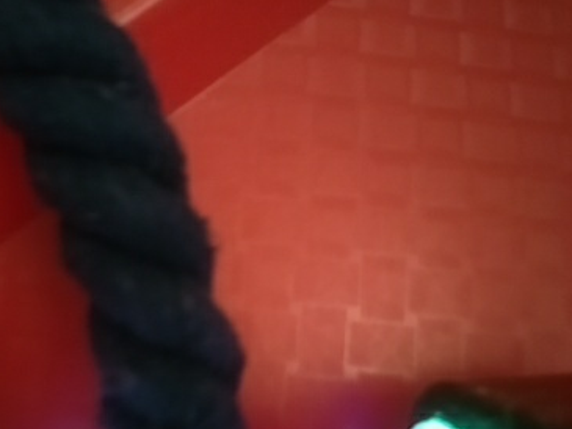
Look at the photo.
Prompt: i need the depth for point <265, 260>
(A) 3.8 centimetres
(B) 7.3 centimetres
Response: B

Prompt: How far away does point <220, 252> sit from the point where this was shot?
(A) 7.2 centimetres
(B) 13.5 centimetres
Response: A

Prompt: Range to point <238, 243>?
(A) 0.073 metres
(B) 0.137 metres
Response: A

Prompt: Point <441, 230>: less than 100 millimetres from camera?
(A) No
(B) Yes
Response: B

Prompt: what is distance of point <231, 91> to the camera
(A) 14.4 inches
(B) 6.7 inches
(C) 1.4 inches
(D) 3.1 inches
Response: D

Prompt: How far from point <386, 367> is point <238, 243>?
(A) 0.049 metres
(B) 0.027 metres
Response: B

